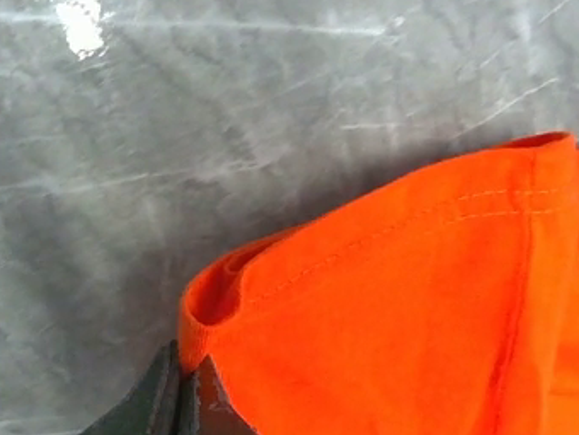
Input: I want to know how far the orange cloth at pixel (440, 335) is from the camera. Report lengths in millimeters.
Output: 201 mm
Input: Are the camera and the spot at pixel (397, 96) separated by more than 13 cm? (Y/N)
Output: Y
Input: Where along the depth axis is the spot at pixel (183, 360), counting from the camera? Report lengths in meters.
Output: 0.134 m
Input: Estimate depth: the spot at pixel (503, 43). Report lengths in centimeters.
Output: 19.8 cm
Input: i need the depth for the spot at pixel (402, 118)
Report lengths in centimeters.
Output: 19.1 cm
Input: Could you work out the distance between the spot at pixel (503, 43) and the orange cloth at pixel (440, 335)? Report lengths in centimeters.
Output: 8.4 cm
